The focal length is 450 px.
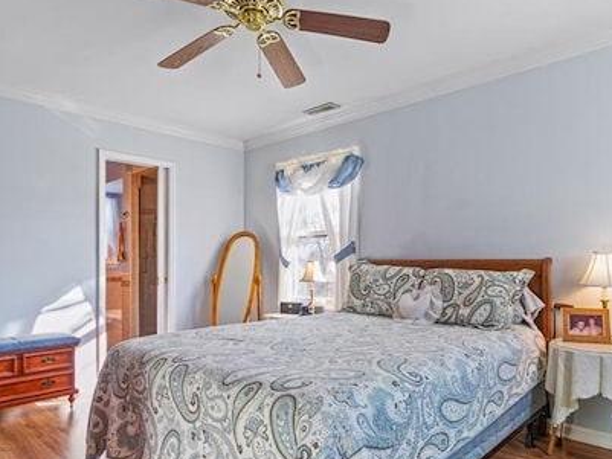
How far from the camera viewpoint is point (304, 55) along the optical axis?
10.5 ft

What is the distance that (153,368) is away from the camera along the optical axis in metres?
2.01

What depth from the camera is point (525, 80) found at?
126 inches

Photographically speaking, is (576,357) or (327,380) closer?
(327,380)

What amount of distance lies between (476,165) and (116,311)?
5.60 meters

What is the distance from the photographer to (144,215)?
5508 millimetres

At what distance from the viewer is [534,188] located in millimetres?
3108

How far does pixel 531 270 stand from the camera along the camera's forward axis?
9.81 ft

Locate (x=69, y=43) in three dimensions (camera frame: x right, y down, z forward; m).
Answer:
(-1.50, -1.18, 3.07)

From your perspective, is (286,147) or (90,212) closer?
(90,212)

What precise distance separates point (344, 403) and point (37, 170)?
364 cm

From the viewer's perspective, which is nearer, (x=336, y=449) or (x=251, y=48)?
(x=336, y=449)

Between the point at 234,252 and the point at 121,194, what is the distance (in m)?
3.09

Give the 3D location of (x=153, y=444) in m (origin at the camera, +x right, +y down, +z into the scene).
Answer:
(-0.68, 0.96, 1.96)

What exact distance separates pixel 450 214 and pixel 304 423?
2584 millimetres

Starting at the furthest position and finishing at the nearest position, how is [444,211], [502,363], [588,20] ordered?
[444,211], [588,20], [502,363]

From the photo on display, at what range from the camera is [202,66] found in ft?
11.1

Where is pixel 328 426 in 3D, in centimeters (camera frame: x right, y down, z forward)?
(7, 60, 133)

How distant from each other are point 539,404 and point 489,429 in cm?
84

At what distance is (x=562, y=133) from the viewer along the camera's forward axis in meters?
3.01

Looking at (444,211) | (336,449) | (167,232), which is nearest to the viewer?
(336,449)

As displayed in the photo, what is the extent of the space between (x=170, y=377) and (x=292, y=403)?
72cm

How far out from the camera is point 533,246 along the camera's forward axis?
309cm
